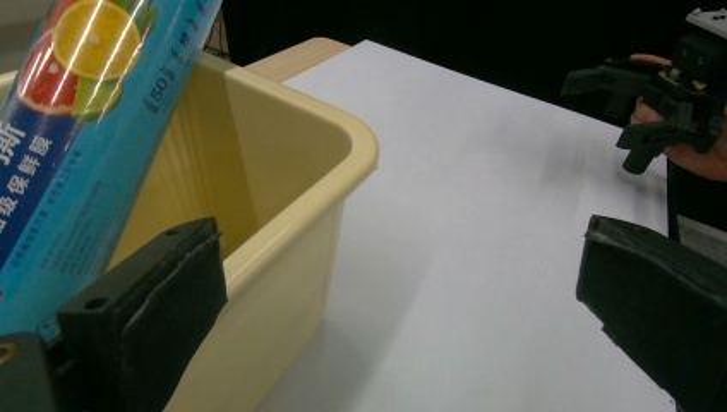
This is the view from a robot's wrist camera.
The surface at <408, 109> — depth?
Answer: 50.2 centimetres.
the tube @ <78, 129> further than 8 centimetres from cam
(yes/no)
Answer: Yes.
Work out which of the surface at <527, 237> and the surface at <525, 387> is closer to the camera.
Answer: The surface at <525, 387>.
How long would a straight line from the tube @ <78, 129> to the surface at <527, 237> be?
Answer: 35.5 centimetres.
Work out whether the surface at <683, 270> or the surface at <619, 112> is the more distant one.
Answer: The surface at <619, 112>.
Say the depth of the surface at <414, 224>.
Answer: 35.4 centimetres.
